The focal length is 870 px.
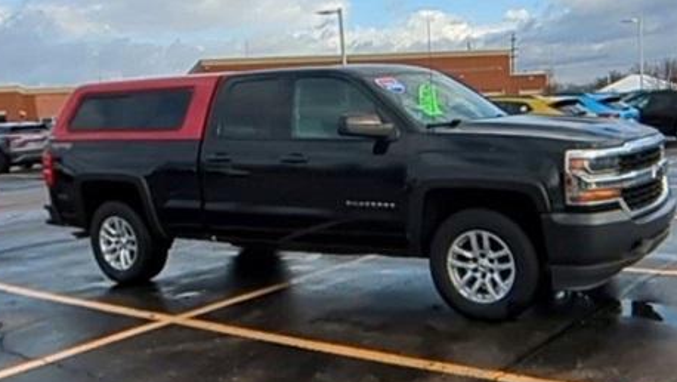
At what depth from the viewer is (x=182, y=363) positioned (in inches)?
227

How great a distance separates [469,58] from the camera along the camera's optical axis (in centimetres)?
7629

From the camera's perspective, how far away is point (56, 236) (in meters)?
12.3

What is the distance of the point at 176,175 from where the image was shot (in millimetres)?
7838

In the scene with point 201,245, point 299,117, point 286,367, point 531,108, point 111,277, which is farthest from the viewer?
point 531,108

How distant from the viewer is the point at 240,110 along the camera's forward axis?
7.53 meters

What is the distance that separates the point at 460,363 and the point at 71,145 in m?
5.03

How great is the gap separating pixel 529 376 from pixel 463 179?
1638mm

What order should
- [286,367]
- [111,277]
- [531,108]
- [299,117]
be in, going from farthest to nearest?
[531,108] → [111,277] → [299,117] → [286,367]

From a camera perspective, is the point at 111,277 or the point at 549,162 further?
the point at 111,277

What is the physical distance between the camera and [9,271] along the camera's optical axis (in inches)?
377

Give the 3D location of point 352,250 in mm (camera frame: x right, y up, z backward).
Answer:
(112, -477, -6931)

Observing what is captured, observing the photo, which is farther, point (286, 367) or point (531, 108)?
point (531, 108)

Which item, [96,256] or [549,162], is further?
[96,256]

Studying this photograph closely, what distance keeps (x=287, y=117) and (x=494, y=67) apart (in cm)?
7092

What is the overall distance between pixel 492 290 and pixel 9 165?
2611 cm

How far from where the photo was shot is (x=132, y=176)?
8142mm

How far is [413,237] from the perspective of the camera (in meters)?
6.54

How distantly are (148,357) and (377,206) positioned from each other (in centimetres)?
201

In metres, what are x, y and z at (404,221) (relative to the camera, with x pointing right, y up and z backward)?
(0.50, -0.23, -6.54)

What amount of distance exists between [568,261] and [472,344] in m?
0.87

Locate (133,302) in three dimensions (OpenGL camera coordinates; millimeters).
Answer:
(-1798, -981, -7686)

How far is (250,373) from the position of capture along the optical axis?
5.44m
